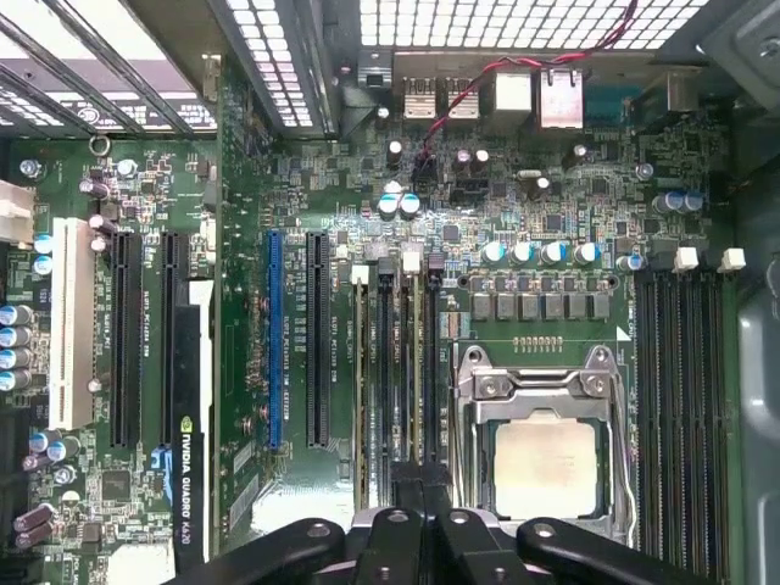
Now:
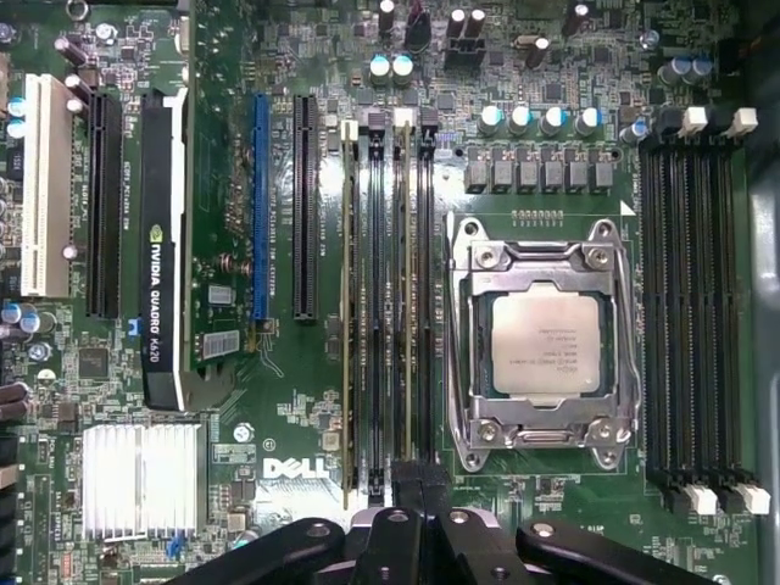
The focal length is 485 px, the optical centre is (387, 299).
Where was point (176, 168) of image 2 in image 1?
[204, 363]
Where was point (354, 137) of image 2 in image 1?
[364, 281]
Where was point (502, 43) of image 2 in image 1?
[505, 175]
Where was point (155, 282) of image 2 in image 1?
[186, 469]
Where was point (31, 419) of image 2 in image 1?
[56, 539]
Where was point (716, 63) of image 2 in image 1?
[706, 194]
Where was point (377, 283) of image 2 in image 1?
[385, 409]
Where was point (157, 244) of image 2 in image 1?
[188, 434]
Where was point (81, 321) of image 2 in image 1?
[104, 446]
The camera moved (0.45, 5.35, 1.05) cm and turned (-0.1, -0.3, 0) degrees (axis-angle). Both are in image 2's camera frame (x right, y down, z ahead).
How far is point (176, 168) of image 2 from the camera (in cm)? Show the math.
In image 1: (204, 363)
Lens distortion: small
Without the rotation = (204, 363) rotated by (0.1, 0.3, 0) degrees = (207, 362)
Disparity in y = 362 - 168 = 194 px
Pixels from centre = 362 - 299 = 63 px
Depth = (focal length * move down - pixels from centre * move ahead) / disparity = (485 * 5.35 - 63 * 1.05) / 194 = (2594.75 - 66.15) / 194 = 2528.6 / 194 = 13.0 cm
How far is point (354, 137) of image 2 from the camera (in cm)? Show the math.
In image 1: (364, 281)
Lens distortion: small
Without the rotation = (364, 281) rotated by (0.1, 0.3, 0) degrees = (367, 280)
Disparity in y = 280 - 137 = 143 px
Pixels from centre = 280 - 299 = -19 px
Depth = (focal length * move down - pixels from centre * move ahead) / disparity = (485 * 5.35 - (-19) * 1.05) / 143 = (2594.75 - (-19.95)) / 143 = 2614.7 / 143 = 18.3 cm
